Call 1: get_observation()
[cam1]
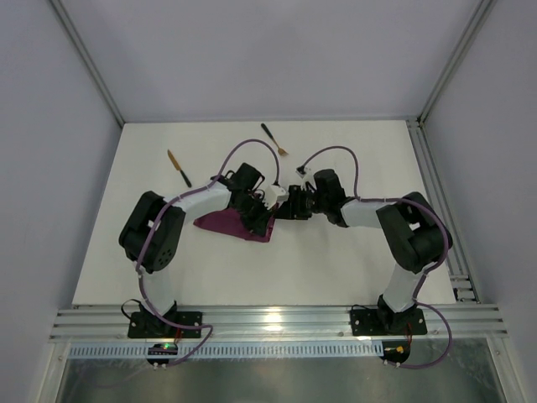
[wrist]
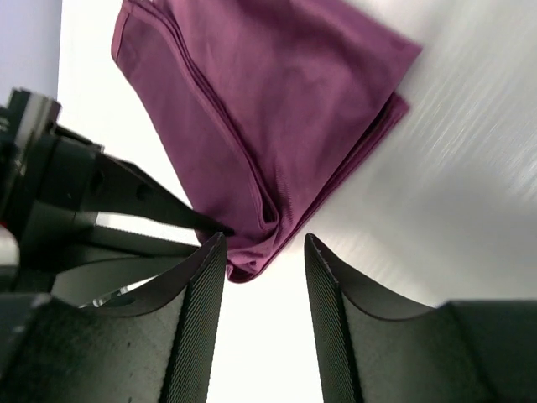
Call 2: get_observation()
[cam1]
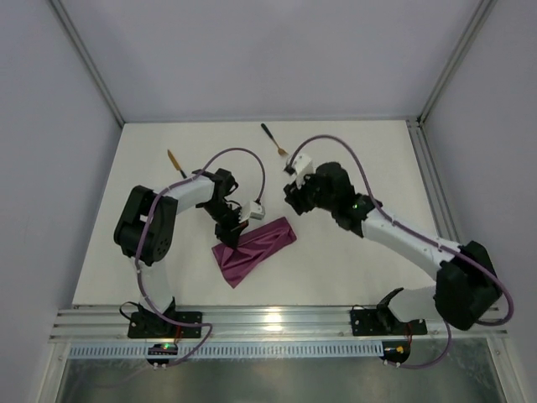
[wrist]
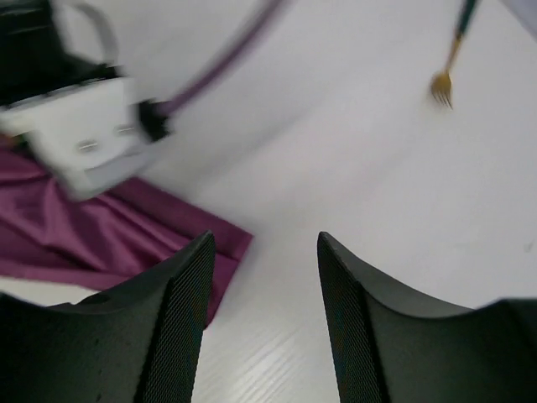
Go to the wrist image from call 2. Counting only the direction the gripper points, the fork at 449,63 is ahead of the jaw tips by 0.285 m.
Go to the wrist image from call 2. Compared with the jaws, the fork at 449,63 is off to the right.
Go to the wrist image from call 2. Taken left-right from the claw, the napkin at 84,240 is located 0.153 m to the left.
